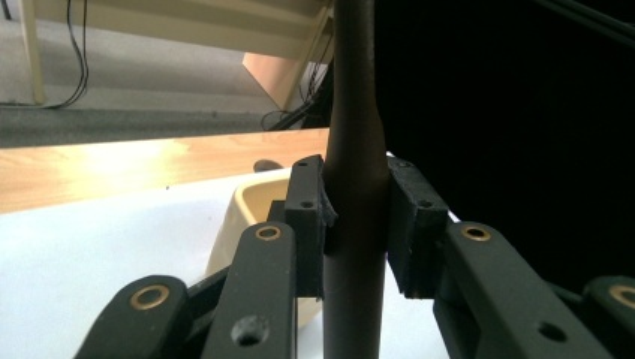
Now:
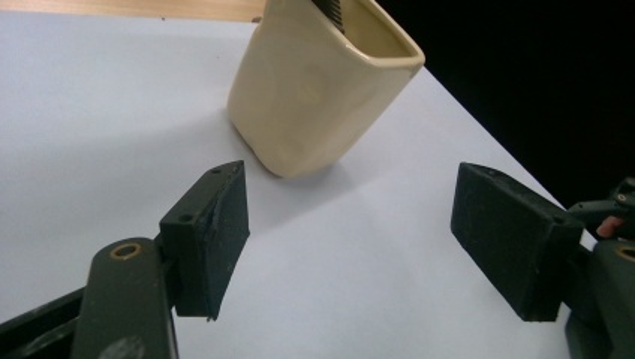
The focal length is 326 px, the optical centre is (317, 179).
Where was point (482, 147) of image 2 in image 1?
hidden
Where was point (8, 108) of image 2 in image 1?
[14, 306]
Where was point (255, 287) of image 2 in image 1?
out of view
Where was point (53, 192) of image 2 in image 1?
out of view
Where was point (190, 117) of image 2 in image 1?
hidden
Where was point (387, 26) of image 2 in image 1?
hidden
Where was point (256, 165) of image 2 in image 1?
hidden
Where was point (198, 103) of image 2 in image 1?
[181, 273]
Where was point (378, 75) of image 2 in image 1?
hidden
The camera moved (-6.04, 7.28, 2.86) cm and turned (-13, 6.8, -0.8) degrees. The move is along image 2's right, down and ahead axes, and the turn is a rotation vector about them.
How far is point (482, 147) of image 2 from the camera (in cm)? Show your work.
Match in image 1: hidden, so can't triangulate
Estimated depth ≈ 45.8 cm
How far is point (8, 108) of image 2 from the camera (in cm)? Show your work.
Match in image 1: (14, 306)
Lens distortion: small
Corrected for the turn = (14, 306) rotated by (13, -6.8, 0.8) degrees = (-45, 232)
Disparity in y = 232 - 108 = 124 px
Pixels from centre = 232 - 179 = 53 px
Depth = (focal length × move down - pixels from centre × move ahead) / disparity = (326 × 7.28 - 53 × 2.86) / 124 = (2373.28 - 151.58) / 124 = 2221.7 / 124 = 17.9 cm
